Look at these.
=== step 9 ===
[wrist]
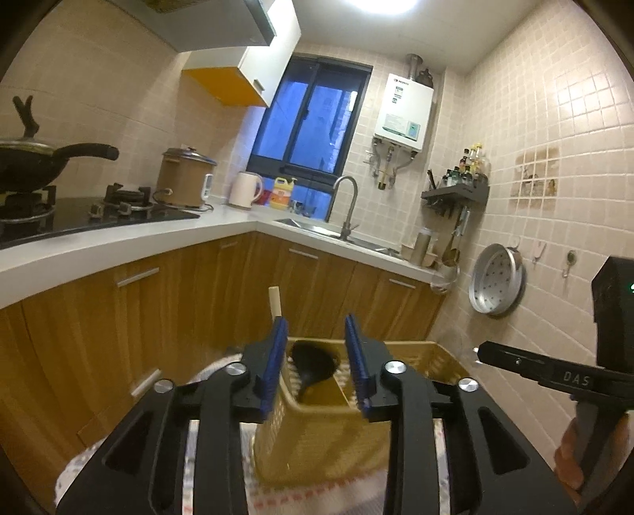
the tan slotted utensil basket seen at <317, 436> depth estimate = 12.9 centimeters
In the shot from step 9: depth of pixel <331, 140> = 164.2 centimeters
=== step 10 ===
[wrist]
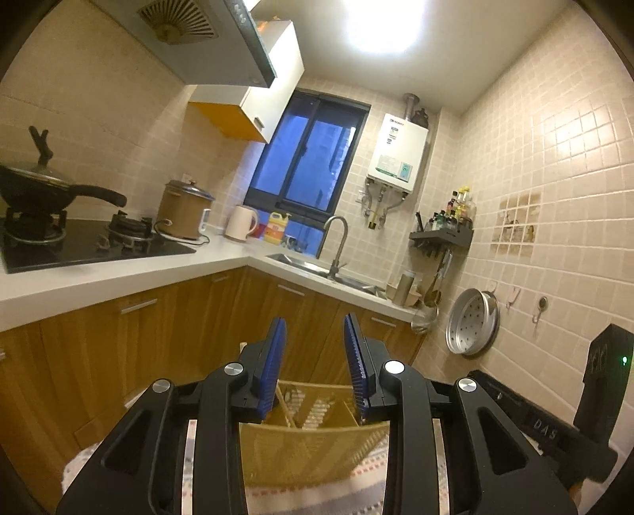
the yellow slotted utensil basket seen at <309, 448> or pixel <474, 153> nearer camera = the yellow slotted utensil basket seen at <309, 448>
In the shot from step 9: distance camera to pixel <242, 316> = 126.1 centimeters
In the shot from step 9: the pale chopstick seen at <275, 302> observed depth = 17.4 centimeters
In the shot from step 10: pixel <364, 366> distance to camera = 8.3 centimeters
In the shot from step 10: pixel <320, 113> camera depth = 176.5 centimeters
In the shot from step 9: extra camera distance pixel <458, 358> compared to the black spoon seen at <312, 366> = 66.5 centimeters
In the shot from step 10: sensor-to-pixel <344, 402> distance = 28.3 centimeters
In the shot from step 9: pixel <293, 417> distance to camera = 11.9 centimeters
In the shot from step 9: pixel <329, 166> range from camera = 168.4 centimeters
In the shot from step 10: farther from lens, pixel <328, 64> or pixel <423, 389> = pixel <328, 64>
